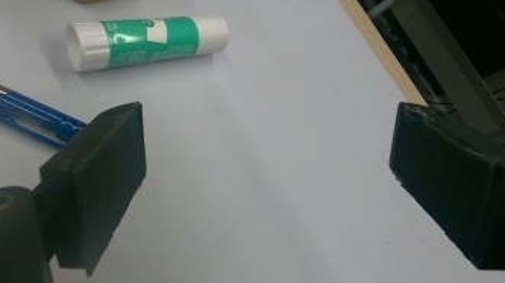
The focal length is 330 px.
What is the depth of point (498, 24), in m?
1.340
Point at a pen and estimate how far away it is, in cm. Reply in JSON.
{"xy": [11, 109], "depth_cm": 14.3}
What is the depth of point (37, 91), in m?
0.160
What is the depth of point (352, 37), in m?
0.362
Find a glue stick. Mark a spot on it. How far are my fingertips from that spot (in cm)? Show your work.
Where the fingertips would meet: at (263, 120), depth ~ 11.2 cm
Glue stick: at (109, 44), depth ~ 16.7 cm
Ahead = object depth - fingertip depth = 16.7 - 11.2 = 5.5 cm
Right of the fingertips ~ -7.3 cm
Down from the fingertips ~ -3.5 cm
Straight-line distance = sqrt(ahead**2 + right**2 + down**2) = sqrt(5.5**2 + (-7.3)**2 + (-3.5)**2) = 9.8 cm
